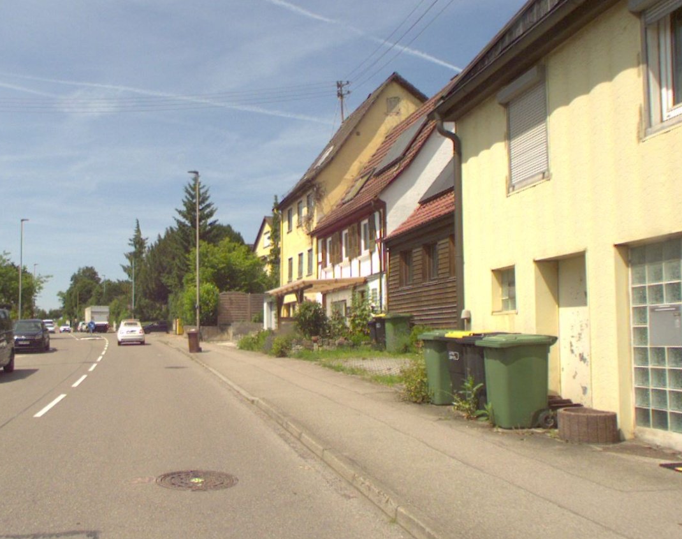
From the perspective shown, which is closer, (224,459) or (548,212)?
(224,459)

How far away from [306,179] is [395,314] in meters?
14.9

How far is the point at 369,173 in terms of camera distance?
2675 cm

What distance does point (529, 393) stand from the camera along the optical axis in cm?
792

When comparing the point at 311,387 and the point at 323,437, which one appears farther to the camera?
the point at 311,387

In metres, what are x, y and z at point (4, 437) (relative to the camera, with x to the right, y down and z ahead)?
(-4.33, 2.16, 7.09)

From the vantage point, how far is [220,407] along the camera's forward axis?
399 inches

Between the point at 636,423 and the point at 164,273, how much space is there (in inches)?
1851

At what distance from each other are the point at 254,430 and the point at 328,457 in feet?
6.59

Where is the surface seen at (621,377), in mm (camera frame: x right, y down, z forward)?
(2692, 1118, 7364)

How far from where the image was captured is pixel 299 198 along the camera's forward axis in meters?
30.3

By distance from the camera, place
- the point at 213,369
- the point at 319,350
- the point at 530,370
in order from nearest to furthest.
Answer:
the point at 530,370
the point at 213,369
the point at 319,350

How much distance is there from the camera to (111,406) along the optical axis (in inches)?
393

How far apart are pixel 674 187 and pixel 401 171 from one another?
14698 mm

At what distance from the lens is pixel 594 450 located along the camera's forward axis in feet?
22.2

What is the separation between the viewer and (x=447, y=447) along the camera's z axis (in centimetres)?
681

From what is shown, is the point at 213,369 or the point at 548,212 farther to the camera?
the point at 213,369

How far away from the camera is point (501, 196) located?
31.3 feet

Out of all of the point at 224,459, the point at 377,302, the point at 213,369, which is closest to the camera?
the point at 224,459

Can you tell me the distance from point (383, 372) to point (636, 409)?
696 cm

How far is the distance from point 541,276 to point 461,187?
227 centimetres

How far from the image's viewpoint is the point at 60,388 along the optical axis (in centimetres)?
1266

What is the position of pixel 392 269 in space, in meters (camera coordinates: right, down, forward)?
(1.32, 0.03, 20.11)
